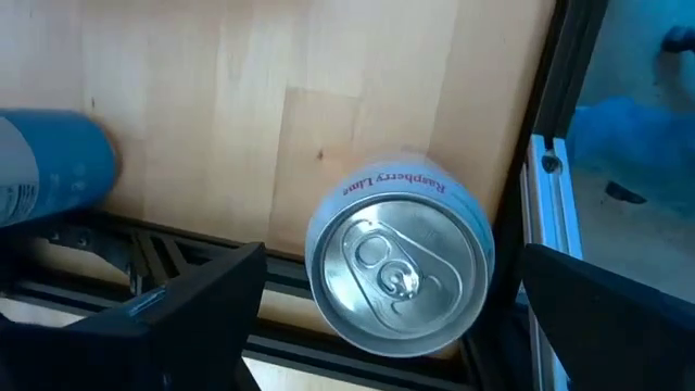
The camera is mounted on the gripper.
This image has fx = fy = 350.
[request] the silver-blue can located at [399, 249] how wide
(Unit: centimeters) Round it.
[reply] About 6 cm.
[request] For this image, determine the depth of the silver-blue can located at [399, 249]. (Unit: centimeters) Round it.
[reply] About 11 cm.
